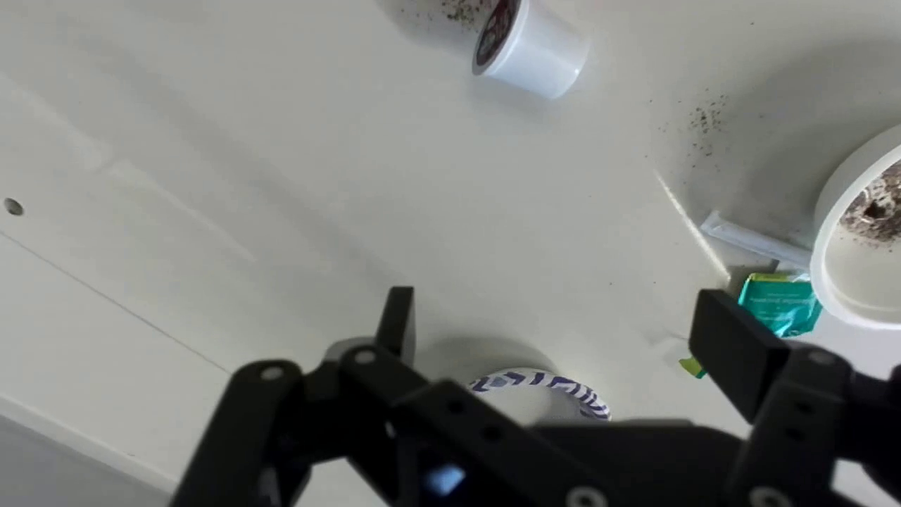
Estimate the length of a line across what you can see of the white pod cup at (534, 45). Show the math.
True size: about 5.7 cm
Opposite edges: (484, 29), (584, 62)
Size in the image = sqrt((584 - 484)^2 + (62 - 29)^2) = 105 px
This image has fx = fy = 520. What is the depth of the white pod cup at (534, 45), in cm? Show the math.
Distance = focal length * true size / size in the image = 520 * 5.7 / 105 = 28.2 cm
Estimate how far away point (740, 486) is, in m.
0.072
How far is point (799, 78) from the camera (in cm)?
29.9
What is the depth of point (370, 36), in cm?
29.4
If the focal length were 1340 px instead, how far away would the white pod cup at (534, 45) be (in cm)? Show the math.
Distance = focal length * true size / size in the image = 1340 * 5.7 / 105 = 72.7 cm
